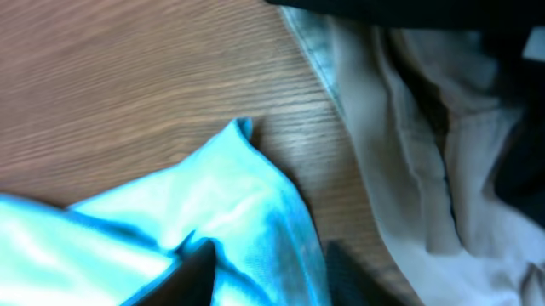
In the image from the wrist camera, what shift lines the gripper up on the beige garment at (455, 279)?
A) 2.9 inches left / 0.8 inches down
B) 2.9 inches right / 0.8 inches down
B
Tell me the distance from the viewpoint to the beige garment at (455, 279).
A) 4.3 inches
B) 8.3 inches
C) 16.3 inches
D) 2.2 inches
A
